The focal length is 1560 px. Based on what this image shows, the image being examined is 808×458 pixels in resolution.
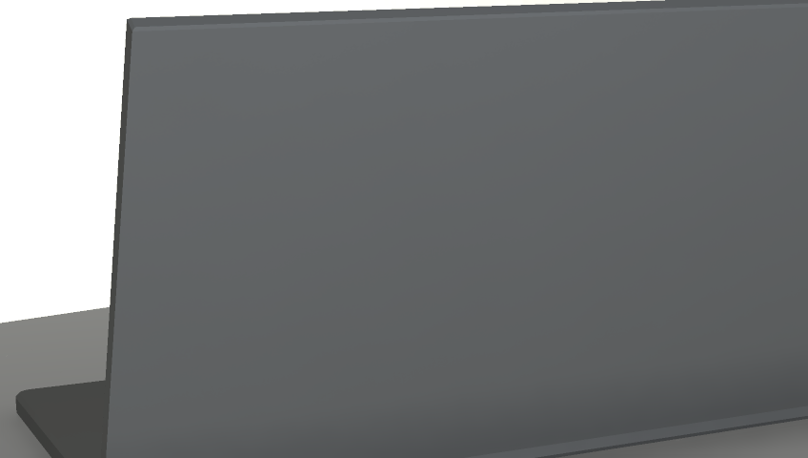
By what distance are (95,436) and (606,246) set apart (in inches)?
9.95

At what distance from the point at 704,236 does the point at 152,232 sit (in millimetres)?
231

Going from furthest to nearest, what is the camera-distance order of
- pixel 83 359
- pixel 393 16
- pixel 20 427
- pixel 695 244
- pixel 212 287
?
pixel 83 359, pixel 20 427, pixel 695 244, pixel 212 287, pixel 393 16

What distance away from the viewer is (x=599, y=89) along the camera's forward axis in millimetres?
570

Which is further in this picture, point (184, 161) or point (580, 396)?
point (580, 396)

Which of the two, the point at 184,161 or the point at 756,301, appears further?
the point at 756,301

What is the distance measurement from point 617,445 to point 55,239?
7.947ft

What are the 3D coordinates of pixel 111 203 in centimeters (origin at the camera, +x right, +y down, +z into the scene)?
(-57.9, -5.0, 309.0)

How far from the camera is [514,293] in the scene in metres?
0.616

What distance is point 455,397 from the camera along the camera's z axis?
0.639 metres

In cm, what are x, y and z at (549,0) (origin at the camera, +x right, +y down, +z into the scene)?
(39.1, -61.5, 421.5)

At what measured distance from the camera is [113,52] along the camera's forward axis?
308.2 cm

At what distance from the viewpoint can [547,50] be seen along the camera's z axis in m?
0.551

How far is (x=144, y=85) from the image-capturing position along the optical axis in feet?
1.645

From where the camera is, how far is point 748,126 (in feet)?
1.996

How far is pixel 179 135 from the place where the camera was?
0.517m

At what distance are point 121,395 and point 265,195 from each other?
0.096 metres
